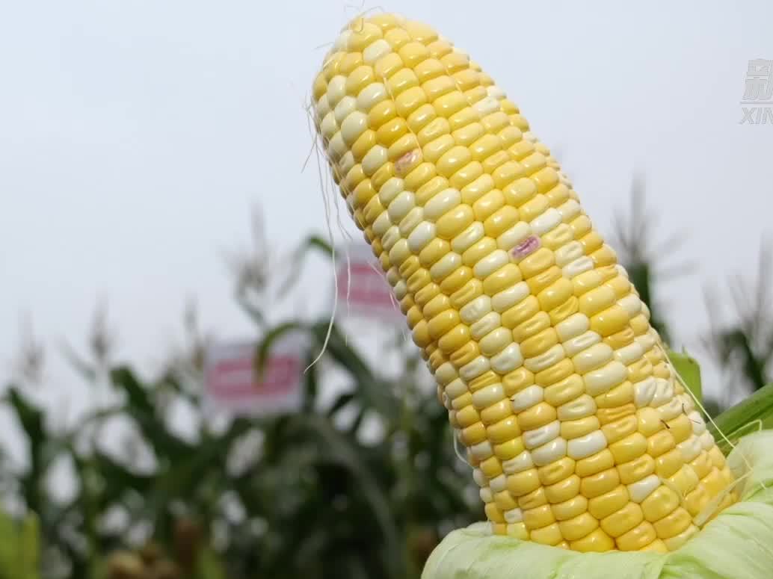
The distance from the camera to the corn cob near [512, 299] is 36.0 cm.
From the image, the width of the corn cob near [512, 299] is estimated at 5.9 cm.
